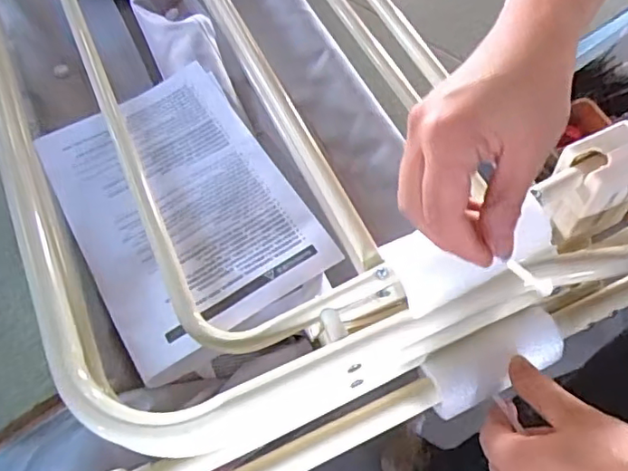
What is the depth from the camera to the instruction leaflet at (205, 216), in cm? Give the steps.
Edges: (95, 114), (216, 357)
Actual size parallel to the image plane ≈ 19.1 cm
Size in the image = √((216 − 95)² + (357 − 114)²) = 271 px
Focal length ≈ 590 px
Distance = focal length × actual size / size in the image = 590 × 19.1 / 271 = 41.6 cm
